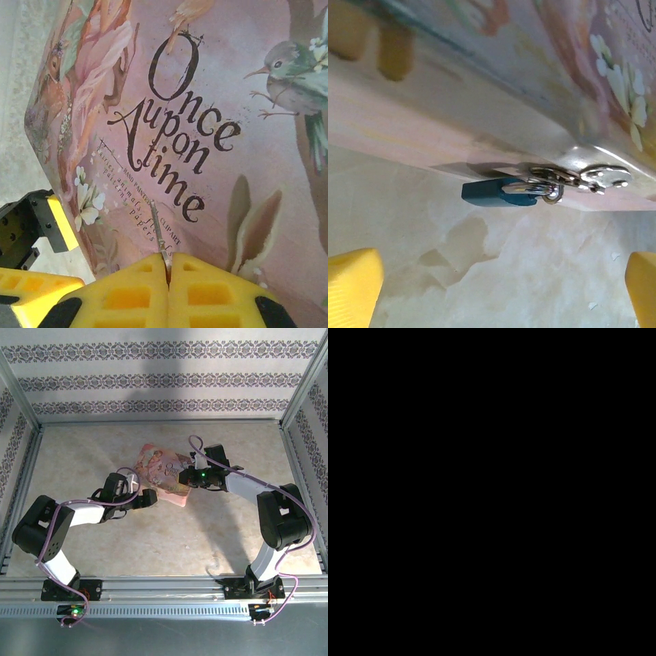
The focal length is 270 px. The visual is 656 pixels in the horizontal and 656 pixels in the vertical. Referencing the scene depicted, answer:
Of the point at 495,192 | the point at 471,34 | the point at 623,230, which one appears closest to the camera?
the point at 471,34

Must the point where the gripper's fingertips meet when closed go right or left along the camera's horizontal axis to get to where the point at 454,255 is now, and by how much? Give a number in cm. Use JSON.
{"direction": "left", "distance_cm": 2.2}

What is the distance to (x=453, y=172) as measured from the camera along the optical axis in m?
0.121

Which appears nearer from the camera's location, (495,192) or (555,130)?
(555,130)

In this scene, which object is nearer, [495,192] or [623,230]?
[495,192]

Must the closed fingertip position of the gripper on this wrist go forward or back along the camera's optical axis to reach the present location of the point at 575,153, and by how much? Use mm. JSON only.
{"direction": "back", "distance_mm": 24}

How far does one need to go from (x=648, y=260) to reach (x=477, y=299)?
0.087 m

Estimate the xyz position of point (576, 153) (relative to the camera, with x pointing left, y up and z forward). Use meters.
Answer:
(-0.022, 0.003, 0.070)

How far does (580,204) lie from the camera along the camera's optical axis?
17.0 centimetres

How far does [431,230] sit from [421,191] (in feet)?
0.061

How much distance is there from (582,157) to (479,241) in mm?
87

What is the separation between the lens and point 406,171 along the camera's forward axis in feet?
0.398

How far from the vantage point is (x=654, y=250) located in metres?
0.290

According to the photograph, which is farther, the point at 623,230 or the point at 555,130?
the point at 623,230

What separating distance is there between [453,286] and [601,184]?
0.281ft

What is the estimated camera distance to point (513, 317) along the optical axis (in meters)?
0.149

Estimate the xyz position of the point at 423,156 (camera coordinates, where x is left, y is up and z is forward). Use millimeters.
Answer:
(25, 3, 100)

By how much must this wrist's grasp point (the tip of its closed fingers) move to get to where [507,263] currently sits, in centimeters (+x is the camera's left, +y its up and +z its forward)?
(-0.4, -2.1, 5.8)

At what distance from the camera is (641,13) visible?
10.2 centimetres

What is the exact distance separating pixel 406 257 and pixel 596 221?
0.161 metres

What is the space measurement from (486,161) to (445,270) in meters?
0.064

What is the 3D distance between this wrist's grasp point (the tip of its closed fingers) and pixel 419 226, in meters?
0.047

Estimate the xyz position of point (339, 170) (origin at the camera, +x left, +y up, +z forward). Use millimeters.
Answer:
(58, -3, 104)

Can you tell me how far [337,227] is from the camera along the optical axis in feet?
0.332

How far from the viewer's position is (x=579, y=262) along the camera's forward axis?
0.642 ft

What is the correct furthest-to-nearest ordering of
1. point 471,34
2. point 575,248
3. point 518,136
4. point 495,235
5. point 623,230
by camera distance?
point 623,230 > point 575,248 > point 495,235 > point 518,136 > point 471,34

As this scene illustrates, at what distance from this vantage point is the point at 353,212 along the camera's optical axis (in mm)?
105
